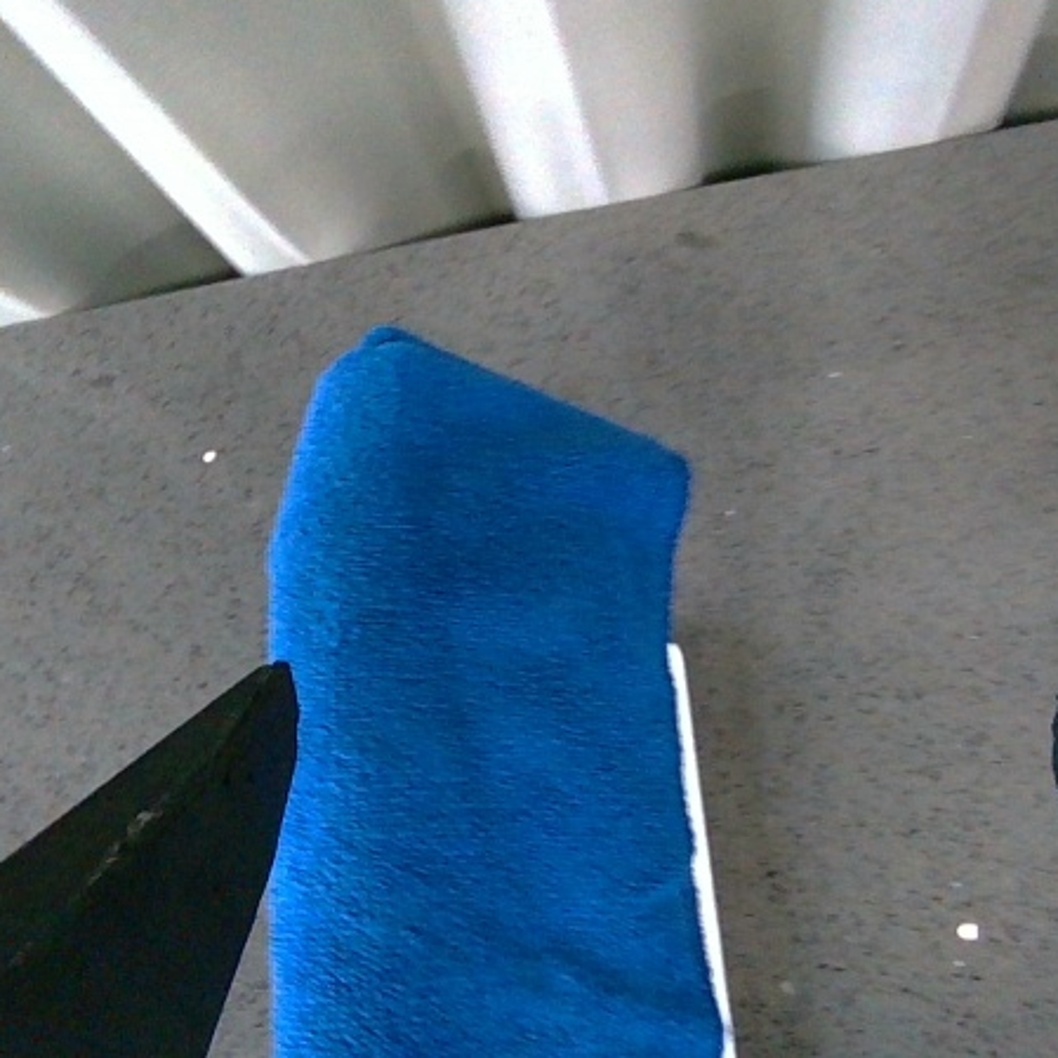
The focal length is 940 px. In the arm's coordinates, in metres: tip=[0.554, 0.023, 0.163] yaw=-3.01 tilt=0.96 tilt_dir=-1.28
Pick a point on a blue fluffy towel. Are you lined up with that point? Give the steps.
Blue fluffy towel: pixel (481, 891)
Where the gripper would land if lowered vertically: (738, 855)
Offset right in the picture ≈ -0.052 m
Offset up in the picture ≈ -0.016 m
Picture right, in the arm's axes = (cos(yaw), sin(yaw)) = (cos(-3.01), sin(-3.01)) = (-0.991, -0.131)
Picture up, in the arm's axes = (-sin(yaw), cos(yaw)) = (0.131, -0.991)
Move = offset right × picture right + offset up × picture up = -0.052 × (-0.991, -0.131) + (-0.016) × (0.131, -0.991) = (0.049, 0.023) m
Goal = tip + move = (0.554, 0.023) + (0.049, 0.023) = (0.603, 0.046) m
Distance to move = √(0.049² + 0.023²) = 0.054 m
Lined up (within 0.02 m)? 0.054 ≥ 0.02, so no
